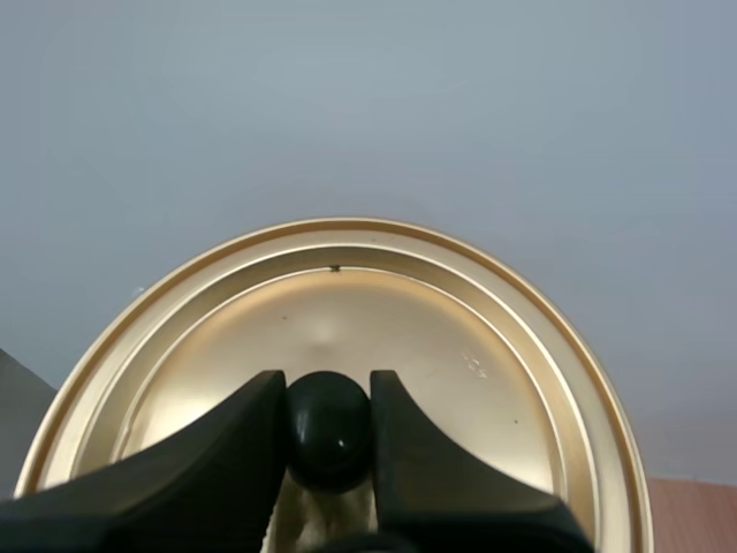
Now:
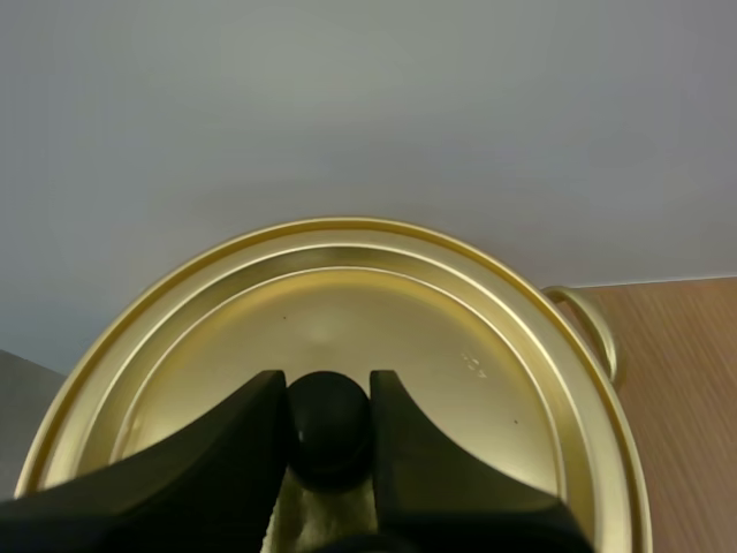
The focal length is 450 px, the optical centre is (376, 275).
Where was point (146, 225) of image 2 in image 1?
hidden
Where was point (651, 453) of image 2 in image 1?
out of view
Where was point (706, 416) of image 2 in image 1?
out of view
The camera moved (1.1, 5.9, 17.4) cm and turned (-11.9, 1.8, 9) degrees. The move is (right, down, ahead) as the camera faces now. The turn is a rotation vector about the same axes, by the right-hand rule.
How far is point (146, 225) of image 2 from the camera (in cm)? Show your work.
Same point in image 1: hidden, so can't triangulate
Depth by eye ~ 22.2 cm
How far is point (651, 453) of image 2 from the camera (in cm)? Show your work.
Same point in image 1: out of view, so can't triangulate
Depth by eye ~ 23.1 cm
